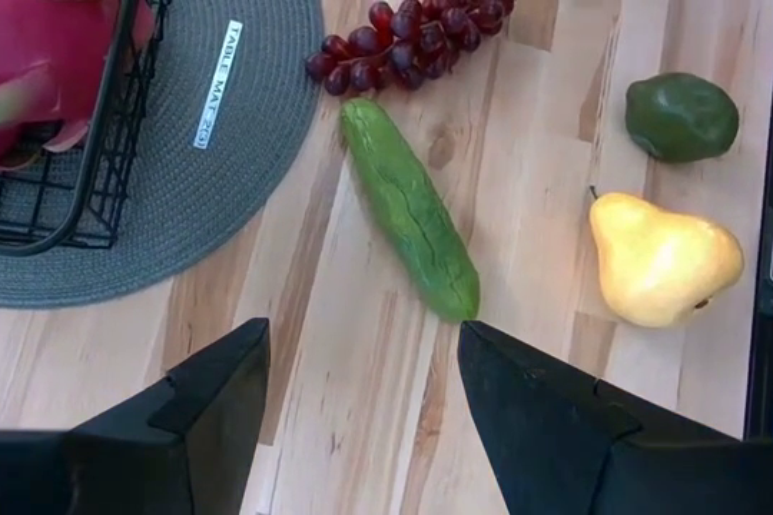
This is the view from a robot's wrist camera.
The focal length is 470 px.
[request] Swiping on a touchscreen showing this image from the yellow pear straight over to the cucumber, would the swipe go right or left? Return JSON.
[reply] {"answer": "left"}
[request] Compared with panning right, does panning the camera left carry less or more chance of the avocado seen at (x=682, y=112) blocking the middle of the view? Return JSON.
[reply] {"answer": "less"}
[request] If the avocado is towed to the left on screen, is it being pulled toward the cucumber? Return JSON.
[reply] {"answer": "yes"}
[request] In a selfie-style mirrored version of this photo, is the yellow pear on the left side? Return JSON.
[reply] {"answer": "yes"}
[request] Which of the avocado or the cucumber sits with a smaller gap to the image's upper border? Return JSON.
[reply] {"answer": "the avocado"}
